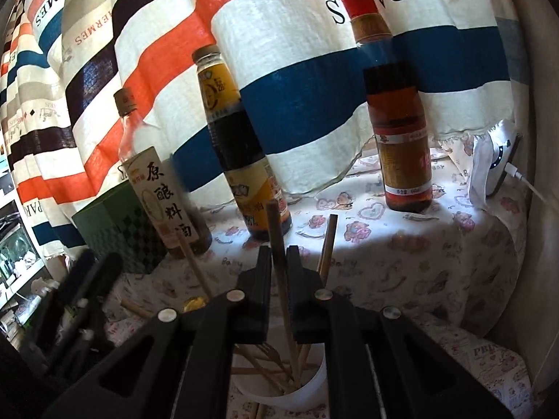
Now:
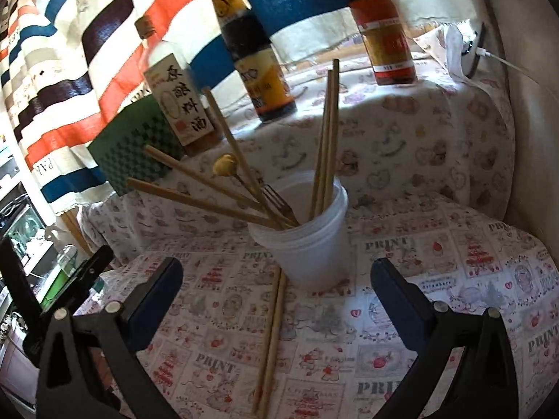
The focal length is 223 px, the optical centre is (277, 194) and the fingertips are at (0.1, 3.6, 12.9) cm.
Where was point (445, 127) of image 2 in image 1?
[452, 260]
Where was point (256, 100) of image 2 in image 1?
[247, 218]
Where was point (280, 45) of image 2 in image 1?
[276, 170]
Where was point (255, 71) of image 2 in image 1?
[246, 188]
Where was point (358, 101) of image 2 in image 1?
[361, 239]
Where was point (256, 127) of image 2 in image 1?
[246, 244]
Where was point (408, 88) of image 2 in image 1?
[421, 221]
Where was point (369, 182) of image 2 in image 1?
[361, 309]
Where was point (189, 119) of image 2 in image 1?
[173, 225]
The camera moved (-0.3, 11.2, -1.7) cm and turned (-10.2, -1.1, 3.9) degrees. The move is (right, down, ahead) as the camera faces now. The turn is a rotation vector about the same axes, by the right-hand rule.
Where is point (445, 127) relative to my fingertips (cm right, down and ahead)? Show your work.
Match in image 1: (452, 260)
Lens distortion: too large to triangulate
Depth ~ 21.2 cm
Right of the camera ~ 21.2 cm
Down from the camera ~ -8.5 cm
From the fingertips = (right, down, depth) - fingertips = (21.2, -8.5, 21.2) - (0.1, 3.6, 12.9) = (21.1, -12.1, 8.3) cm
Is that point where the fingertips would close? no
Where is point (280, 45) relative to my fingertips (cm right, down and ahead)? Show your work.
Match in image 1: (276, 170)
Lens distortion: too large to triangulate
Depth ~ 21.4 cm
Right of the camera ~ 0.3 cm
Down from the camera ~ -17.1 cm
From the fingertips = (right, down, depth) - fingertips = (0.3, -17.1, 21.4) - (0.1, 3.6, 12.9) = (0.2, -20.7, 8.5) cm
Is that point where the fingertips would close? no
